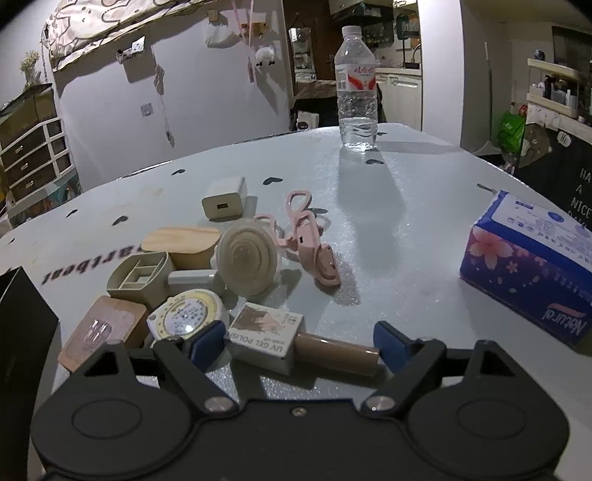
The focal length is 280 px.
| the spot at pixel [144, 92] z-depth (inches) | 37.0 |
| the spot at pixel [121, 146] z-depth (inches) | 41.0 |
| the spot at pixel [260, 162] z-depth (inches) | 17.2 |
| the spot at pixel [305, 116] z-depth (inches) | 45.3 |
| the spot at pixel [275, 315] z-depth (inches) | 6.2 |
